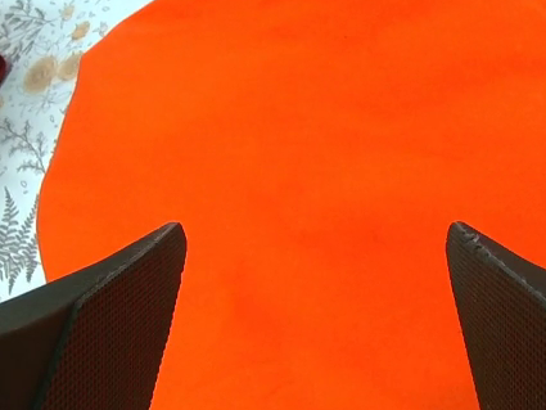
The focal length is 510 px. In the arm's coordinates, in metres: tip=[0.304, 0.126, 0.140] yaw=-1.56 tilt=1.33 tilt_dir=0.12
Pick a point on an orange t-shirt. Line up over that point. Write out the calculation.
Orange t-shirt: pixel (423, 54)
Spot straight below the gripper: (406, 299)
Offset right in the picture ≈ 0.019 m
Offset up in the picture ≈ 0.137 m
Picture right, in the arm's axes = (cos(yaw), sin(yaw)) = (cos(-1.56), sin(-1.56)) = (0.011, -1.000)
Picture up, in the arm's axes = (-sin(yaw), cos(yaw)) = (1.000, 0.011)
Move = offset right × picture right + offset up × picture up = 0.019 × (0.011, -1.000) + 0.137 × (1.000, 0.011) = (0.137, -0.017) m
Goal = tip + move = (0.304, 0.126) + (0.137, -0.017) = (0.441, 0.109) m
Distance to move = √(0.137² + (-0.017)²) = 0.138 m
Already lined up (within 0.02 m)? 0.138 ≥ 0.02, so no
